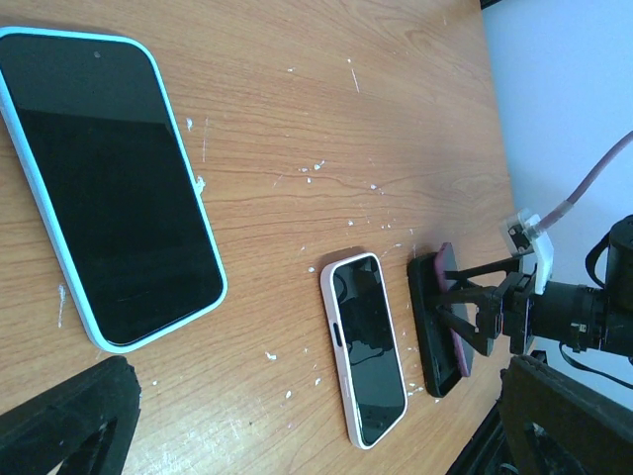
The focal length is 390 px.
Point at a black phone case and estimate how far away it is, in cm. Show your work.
Position in the image: (440, 366)
Edges: (418, 258), (446, 394)
Apparent size = √((446 - 418)² + (394 - 258)²) = 139 px
Real size ≈ 15.3 cm
Distance from the camera = focal length × real size / apparent size = 390 × 15.3 / 139 = 42.9 cm
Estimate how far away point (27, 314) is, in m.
0.164
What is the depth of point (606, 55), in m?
0.661
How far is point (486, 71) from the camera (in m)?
0.717
